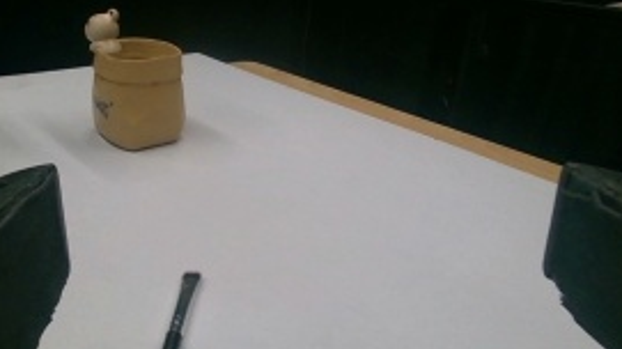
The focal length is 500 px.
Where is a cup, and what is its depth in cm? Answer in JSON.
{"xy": [138, 95], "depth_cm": 39.2}
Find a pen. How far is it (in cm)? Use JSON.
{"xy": [189, 278], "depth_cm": 25.9}
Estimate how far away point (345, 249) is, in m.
0.30
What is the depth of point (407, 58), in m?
1.52
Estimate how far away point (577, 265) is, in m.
0.08
